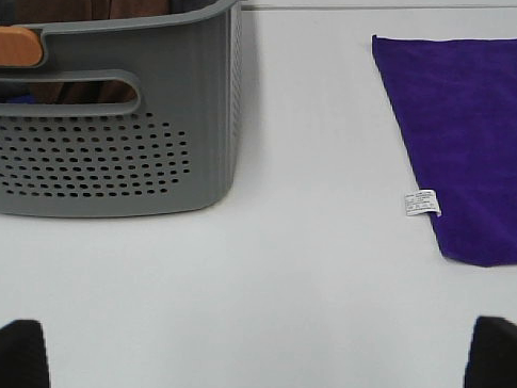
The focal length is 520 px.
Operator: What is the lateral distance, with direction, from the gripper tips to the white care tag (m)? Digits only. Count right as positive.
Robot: 0.149
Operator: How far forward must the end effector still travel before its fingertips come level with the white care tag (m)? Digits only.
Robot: 0.339
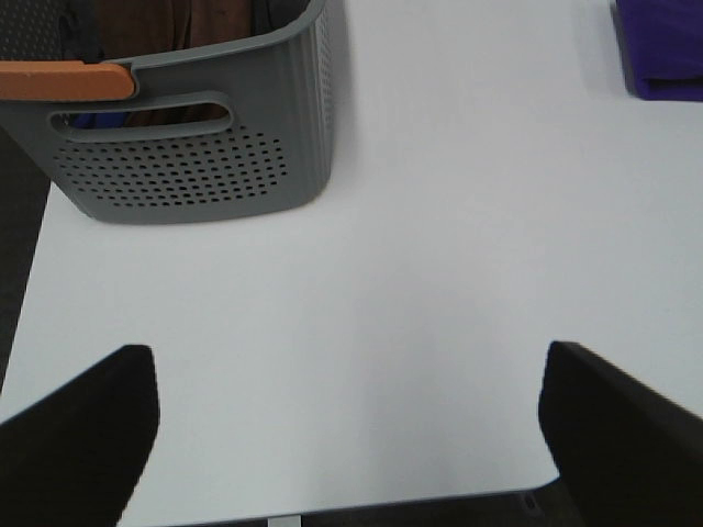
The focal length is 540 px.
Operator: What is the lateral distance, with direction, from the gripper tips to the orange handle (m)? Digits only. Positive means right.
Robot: -0.175
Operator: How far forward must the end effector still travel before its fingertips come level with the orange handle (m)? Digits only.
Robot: 0.227
